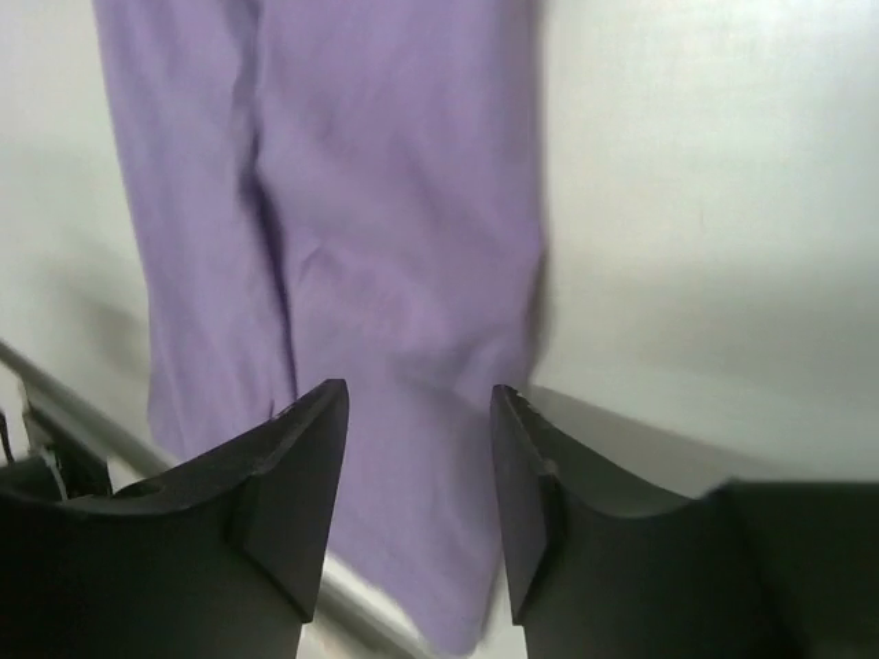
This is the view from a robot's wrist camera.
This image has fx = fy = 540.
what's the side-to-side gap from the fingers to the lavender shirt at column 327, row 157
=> 3.2 centimetres left
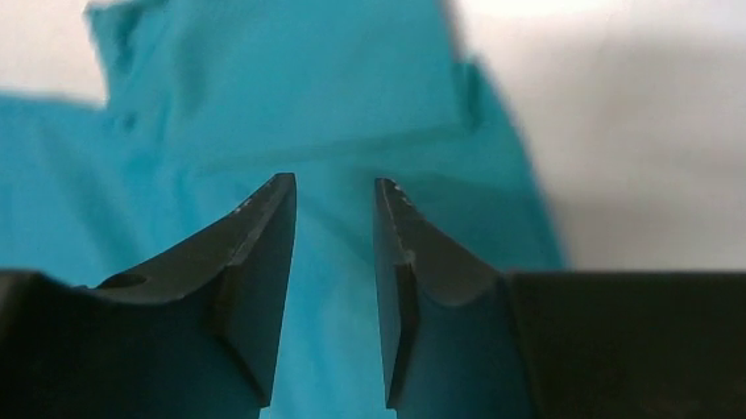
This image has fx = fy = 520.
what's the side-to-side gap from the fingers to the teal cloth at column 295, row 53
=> 1.4 centimetres left
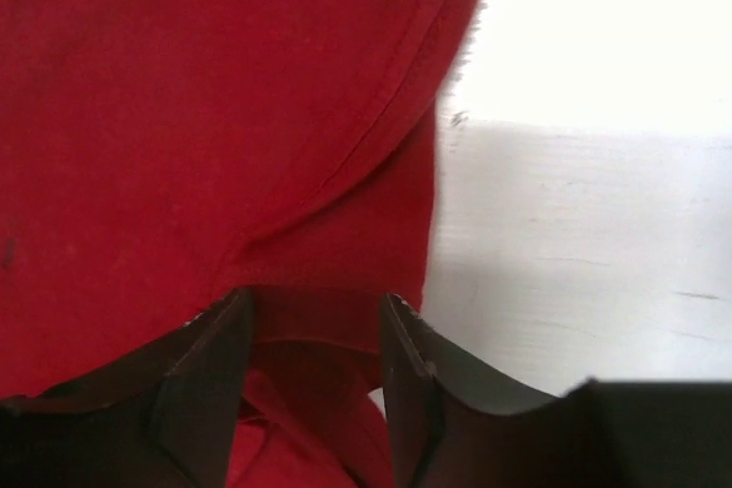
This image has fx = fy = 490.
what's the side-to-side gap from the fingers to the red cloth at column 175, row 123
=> 5.3 centimetres left
